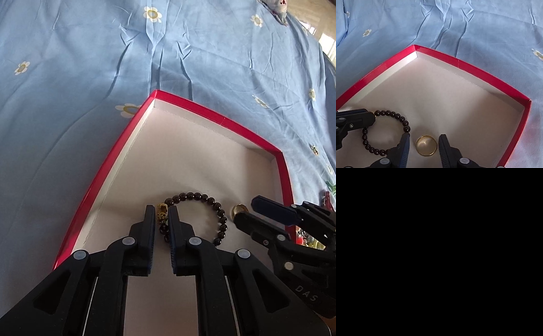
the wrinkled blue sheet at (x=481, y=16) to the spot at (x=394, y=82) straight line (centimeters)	29.6
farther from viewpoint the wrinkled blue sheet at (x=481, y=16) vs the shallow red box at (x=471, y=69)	wrinkled blue sheet
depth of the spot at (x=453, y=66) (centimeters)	19.2
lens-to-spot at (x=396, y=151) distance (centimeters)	8.0
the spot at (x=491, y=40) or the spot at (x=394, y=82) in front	spot at (x=394, y=82)
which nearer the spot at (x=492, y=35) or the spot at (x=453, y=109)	spot at (x=453, y=109)
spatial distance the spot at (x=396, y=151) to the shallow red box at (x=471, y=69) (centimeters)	14.0
